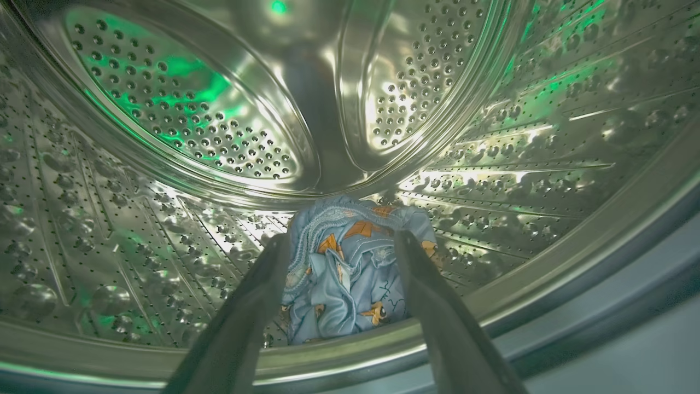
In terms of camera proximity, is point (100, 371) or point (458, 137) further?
point (458, 137)

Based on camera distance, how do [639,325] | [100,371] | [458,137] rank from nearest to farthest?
[639,325] → [100,371] → [458,137]

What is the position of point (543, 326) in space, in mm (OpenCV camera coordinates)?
(91, 64, 120)

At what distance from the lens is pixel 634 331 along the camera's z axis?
0.304 ft

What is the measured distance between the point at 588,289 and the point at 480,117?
0.227 m

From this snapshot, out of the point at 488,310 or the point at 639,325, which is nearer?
the point at 639,325

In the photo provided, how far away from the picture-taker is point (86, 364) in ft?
0.440

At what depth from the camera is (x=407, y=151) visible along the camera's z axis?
333 mm

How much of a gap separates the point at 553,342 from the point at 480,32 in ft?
0.913

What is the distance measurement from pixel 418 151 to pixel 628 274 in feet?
0.806

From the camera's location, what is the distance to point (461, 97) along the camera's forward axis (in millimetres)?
304

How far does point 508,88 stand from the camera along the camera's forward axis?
27.1cm

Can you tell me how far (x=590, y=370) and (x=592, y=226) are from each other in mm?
67

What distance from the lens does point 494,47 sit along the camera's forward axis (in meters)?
0.269

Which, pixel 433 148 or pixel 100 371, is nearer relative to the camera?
pixel 100 371

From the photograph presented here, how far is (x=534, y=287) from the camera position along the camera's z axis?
13.6cm

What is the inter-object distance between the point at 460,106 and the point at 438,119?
0.027 meters

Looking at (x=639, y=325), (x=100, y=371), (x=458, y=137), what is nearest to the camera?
(x=639, y=325)

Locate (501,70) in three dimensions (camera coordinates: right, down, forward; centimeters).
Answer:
(16.0, -12.3, 27.3)

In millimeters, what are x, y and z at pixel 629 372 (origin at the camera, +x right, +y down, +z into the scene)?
(102, 67, 88)

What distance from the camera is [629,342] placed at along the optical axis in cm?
9.2

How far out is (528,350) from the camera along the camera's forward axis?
0.118 metres
